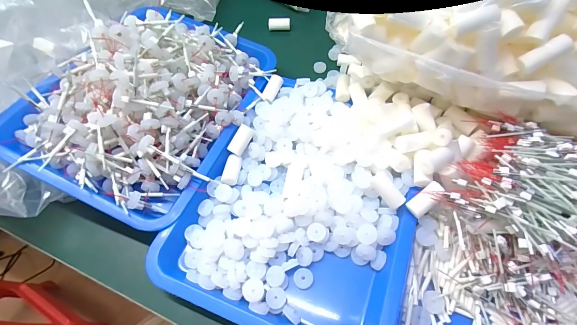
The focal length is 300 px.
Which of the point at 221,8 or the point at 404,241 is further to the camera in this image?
the point at 221,8

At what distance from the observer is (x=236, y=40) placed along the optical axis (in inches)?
19.18

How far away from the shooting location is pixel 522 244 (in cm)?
28.3

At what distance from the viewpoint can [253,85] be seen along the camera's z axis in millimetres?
443

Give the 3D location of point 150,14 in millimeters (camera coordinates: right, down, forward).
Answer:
(-176, -188, 388)

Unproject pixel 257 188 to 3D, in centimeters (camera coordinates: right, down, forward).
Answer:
(-4.0, 3.4, 39.1)

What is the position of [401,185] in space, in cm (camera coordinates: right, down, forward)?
(13.1, 2.7, 35.1)

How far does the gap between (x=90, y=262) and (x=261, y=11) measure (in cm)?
54.0

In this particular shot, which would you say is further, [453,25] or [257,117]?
[257,117]

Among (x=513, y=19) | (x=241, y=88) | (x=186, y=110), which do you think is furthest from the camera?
(x=241, y=88)

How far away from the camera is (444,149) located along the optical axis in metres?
0.335

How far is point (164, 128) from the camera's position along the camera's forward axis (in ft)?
1.177

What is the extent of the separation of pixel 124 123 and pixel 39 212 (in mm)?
156

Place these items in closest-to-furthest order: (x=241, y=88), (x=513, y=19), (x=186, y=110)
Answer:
(x=513, y=19) < (x=186, y=110) < (x=241, y=88)

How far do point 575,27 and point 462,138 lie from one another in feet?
0.465

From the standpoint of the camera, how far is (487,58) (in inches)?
12.31

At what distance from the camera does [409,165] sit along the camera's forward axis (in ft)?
1.145

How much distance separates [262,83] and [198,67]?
9.3cm

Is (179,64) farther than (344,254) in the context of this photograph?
Yes

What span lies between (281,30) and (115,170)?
15.69 inches

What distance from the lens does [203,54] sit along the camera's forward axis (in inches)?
16.81

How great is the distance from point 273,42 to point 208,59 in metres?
0.184

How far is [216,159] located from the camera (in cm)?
39.5
